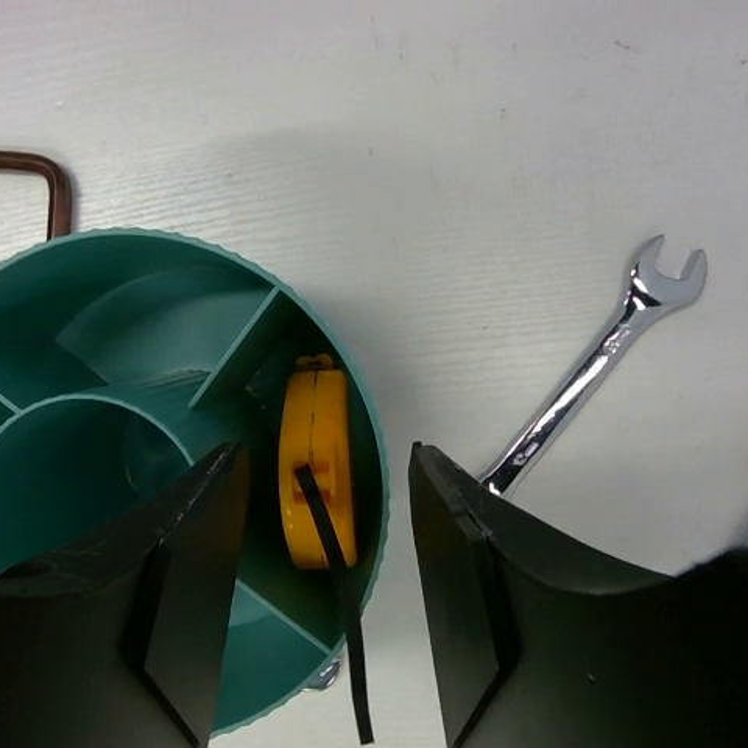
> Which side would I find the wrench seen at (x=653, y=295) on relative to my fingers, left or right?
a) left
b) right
b
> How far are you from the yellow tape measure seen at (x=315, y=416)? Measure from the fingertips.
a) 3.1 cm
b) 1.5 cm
a
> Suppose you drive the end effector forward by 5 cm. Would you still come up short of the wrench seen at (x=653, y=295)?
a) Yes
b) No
a
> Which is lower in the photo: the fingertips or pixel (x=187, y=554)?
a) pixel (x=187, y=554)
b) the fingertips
a
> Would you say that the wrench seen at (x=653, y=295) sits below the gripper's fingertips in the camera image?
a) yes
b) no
b
